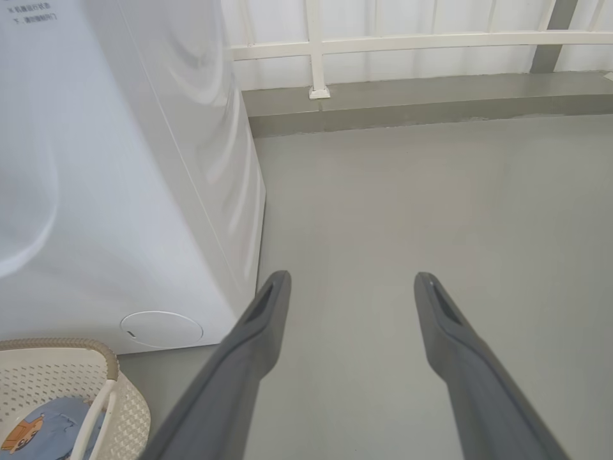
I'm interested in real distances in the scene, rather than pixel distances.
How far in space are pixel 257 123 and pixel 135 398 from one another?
0.880 meters

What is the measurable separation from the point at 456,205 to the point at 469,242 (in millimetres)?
129

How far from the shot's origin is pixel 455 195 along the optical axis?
2.472 feet

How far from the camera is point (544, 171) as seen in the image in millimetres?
788

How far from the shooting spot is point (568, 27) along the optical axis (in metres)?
1.071

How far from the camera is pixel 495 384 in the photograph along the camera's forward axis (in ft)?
0.202

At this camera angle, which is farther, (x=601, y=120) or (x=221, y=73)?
(x=601, y=120)

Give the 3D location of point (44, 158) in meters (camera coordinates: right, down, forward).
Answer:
(-0.230, -0.063, 0.302)

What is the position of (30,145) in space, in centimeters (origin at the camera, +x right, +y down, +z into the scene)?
(-24.0, -7.3, 29.9)

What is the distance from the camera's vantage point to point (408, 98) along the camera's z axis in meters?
1.072

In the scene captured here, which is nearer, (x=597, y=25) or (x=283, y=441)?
(x=283, y=441)

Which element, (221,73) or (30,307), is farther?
(221,73)

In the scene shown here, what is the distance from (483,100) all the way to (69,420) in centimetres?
127.5

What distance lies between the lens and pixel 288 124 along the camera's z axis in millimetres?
1087

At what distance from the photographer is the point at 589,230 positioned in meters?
0.611

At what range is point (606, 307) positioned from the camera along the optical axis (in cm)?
47.4

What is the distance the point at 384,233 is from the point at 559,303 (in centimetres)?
35.3
